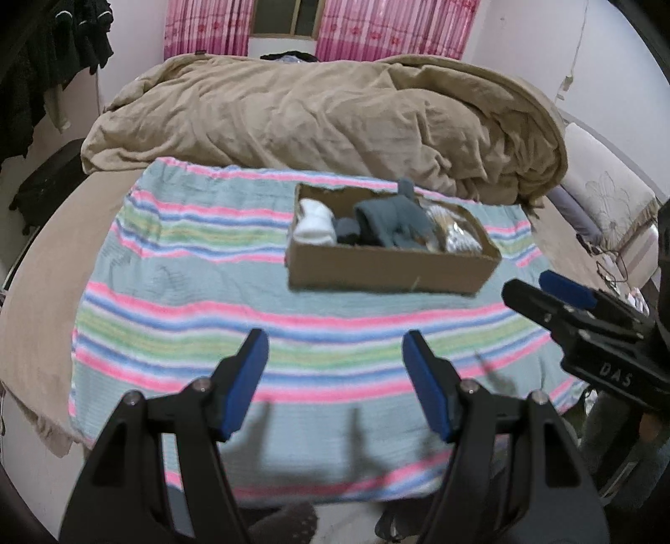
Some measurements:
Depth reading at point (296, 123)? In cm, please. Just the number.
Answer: 41.8
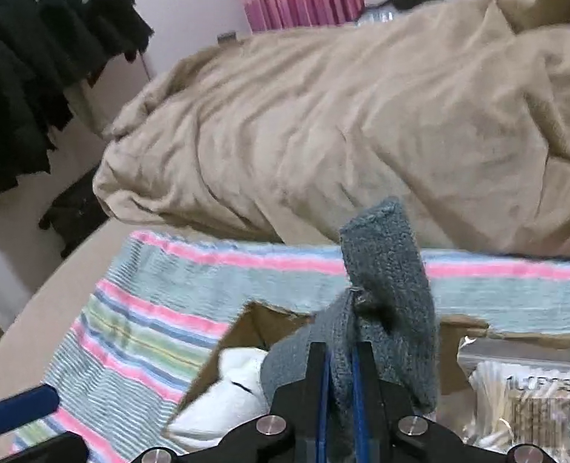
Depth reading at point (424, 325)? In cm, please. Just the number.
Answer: 10.5
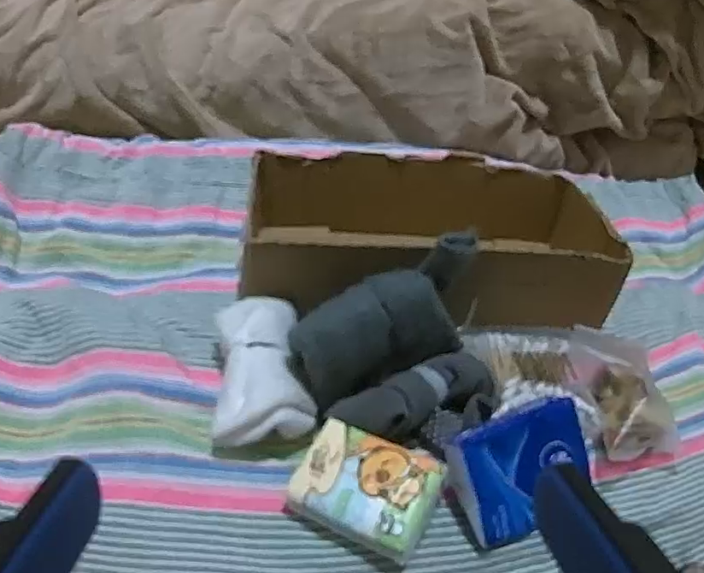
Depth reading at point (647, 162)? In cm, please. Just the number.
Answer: 59.9
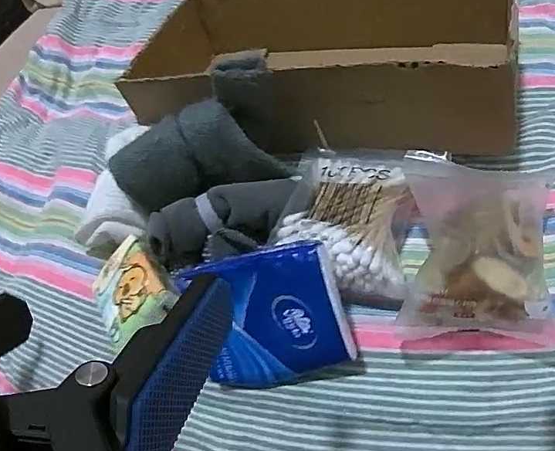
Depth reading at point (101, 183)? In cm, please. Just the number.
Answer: 30.0
